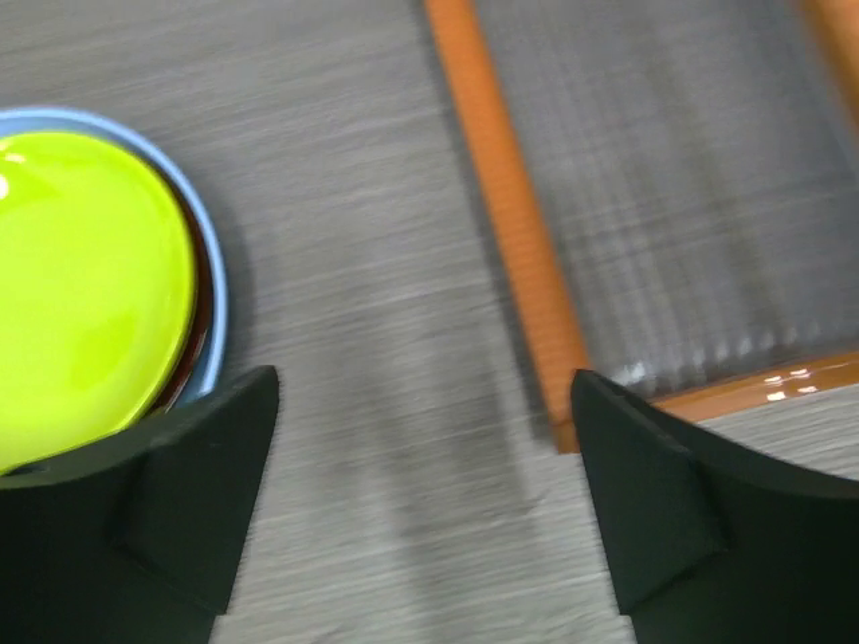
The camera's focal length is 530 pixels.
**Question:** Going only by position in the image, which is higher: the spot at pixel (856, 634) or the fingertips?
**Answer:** The fingertips are higher in the image.

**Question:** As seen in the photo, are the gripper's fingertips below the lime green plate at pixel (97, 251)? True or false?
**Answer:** True.

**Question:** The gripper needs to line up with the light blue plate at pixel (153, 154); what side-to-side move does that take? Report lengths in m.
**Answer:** I need to move sideways to line up with the light blue plate at pixel (153, 154), and the move is 0.118 meters to the left.

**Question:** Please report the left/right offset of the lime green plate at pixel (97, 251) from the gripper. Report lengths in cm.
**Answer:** The arm's lateral step to align the jaws with the lime green plate at pixel (97, 251) is 14.7 centimeters to the left.

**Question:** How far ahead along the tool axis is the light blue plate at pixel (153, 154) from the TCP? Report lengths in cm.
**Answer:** In the gripper's forward direction, the gap from the tips to the light blue plate at pixel (153, 154) measures 11.8 centimeters.

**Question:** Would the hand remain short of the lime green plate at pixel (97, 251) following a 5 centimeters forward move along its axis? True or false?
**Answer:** true

